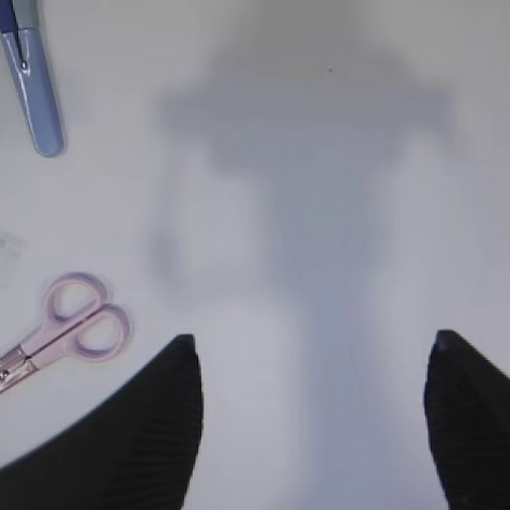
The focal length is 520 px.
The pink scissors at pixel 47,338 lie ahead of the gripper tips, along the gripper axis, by 15.7 cm.
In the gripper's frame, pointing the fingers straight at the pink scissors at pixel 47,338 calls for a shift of 14.9 cm left and 10.5 cm down.
